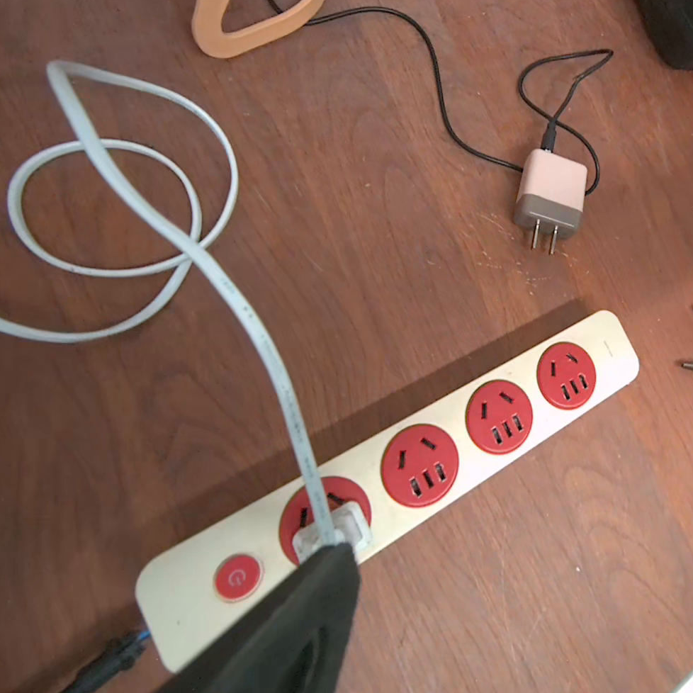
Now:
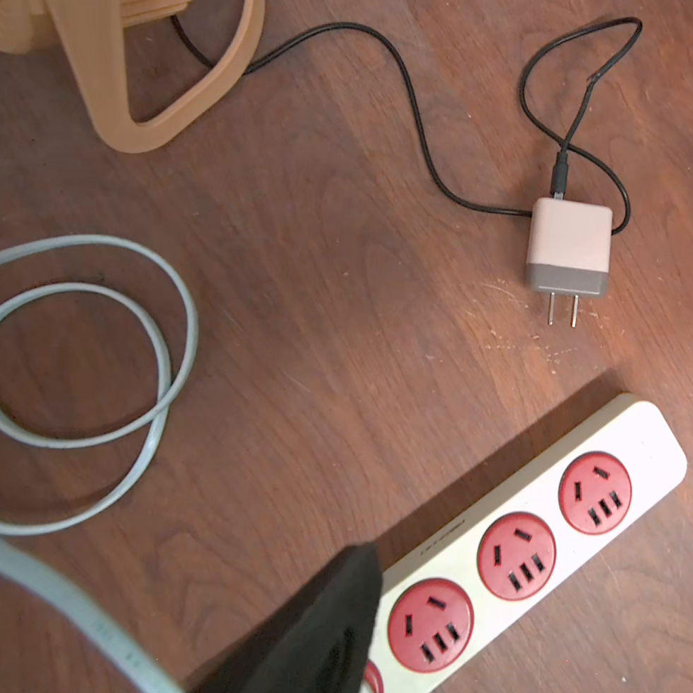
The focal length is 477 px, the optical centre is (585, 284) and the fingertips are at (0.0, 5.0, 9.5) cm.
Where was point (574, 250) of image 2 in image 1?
[558, 191]
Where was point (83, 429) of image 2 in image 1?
[106, 265]
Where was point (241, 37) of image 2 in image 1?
out of view
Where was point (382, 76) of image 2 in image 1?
[414, 52]
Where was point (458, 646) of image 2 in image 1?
[443, 486]
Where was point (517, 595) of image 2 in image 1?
[497, 449]
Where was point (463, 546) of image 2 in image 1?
[454, 400]
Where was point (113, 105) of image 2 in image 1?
[213, 10]
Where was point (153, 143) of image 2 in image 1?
[228, 52]
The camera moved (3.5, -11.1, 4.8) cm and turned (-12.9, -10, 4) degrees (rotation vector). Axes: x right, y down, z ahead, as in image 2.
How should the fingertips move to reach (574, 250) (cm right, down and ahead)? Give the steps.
Match in image 1: (558, 191)
Lens distortion: small
With the camera's turn undone = (558, 191) rotated by (12.9, 10, -4) degrees = (632, 71)
Parallax in y = 71 - 250 = -179 px
Pixels from centre = 71 - 284 = -213 px
Depth = (focal length * move down - pixels from centre * move ahead) / parallax = (477 * (-11.1) - (-213) * 4.8) / (-179) = (-5294.7 - (-1022.4)) / (-179) = -4272.3 / (-179) = 23.9 cm
Right of the camera = (x - centre x) * depth / focal length = (574 - 585) * 23.9 / 477 = -0.6 cm
Down from the camera = (y - centre y) * depth / focal length = (250 - 284) * 23.9 / 477 = -1.7 cm
Offset = (right, down, depth) - fingertips = (-0.6, -1.7, 23.9) - (0.0, 5.0, 9.5) = (-0.6, -6.7, 14.4) cm
Would closing now pinch that exact spot? no
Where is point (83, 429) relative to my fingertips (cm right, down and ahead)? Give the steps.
Match in image 1: (106, 265)
Lens distortion: small
With the camera's turn undone = (106, 265) rotated by (12.9, 10, -4) degrees = (237, 192)
Parallax in y = 192 - 429 = -237 px
Pixels from centre = 192 - 284 = -92 px
Depth = (focal length * move down - pixels from centre * move ahead) / parallax = (477 * (-11.1) - (-92) * 4.8) / (-237) = (-5294.7 - (-441.6)) / (-237) = -4853.1 / (-237) = 20.5 cm
Right of the camera: about -21.7 cm
Down from the camera: about 5.8 cm
Offset = (right, down, depth) - fingertips = (-21.7, 5.8, 20.5) - (0.0, 5.0, 9.5) = (-21.7, 0.8, 11.0) cm
Would closing now pinch that exact spot? no
